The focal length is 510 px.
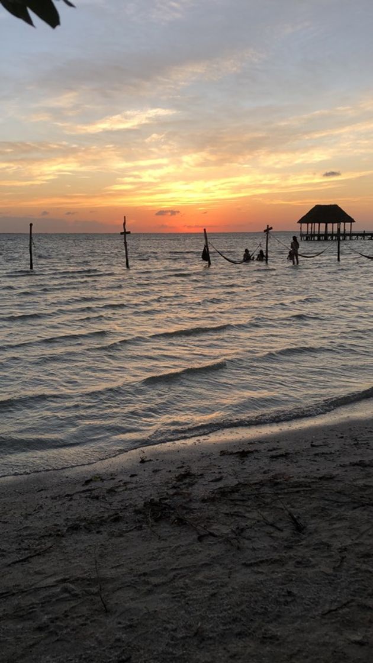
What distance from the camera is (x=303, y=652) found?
7.31 ft

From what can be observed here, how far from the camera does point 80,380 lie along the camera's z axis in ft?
27.5

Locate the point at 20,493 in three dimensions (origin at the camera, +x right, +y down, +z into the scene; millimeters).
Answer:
(-1458, 1427, 4441)

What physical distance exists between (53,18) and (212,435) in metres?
5.18

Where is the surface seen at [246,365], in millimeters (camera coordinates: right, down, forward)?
(1080, 612, 9086)

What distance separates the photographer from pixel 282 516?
138 inches

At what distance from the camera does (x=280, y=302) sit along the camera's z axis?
1803 centimetres

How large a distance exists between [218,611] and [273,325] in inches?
438

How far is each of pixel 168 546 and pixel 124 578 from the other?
401mm

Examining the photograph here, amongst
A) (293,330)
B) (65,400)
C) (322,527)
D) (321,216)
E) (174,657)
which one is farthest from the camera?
(321,216)

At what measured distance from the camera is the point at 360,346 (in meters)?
10.4

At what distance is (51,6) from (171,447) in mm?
4847

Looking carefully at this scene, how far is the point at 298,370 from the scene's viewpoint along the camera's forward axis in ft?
28.2

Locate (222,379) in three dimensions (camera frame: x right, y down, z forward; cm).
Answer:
(58, 79, 824)

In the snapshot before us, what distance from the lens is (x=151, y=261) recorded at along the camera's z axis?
47688mm

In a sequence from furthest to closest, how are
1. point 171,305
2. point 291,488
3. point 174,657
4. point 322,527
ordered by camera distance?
1. point 171,305
2. point 291,488
3. point 322,527
4. point 174,657

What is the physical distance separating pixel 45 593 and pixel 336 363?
7.12m

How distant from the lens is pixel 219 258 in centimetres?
5175

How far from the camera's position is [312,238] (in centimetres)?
7200

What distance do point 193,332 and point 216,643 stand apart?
10.3 metres

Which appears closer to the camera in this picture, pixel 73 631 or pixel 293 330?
pixel 73 631

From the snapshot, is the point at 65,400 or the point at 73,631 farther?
the point at 65,400

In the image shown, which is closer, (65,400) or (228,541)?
(228,541)
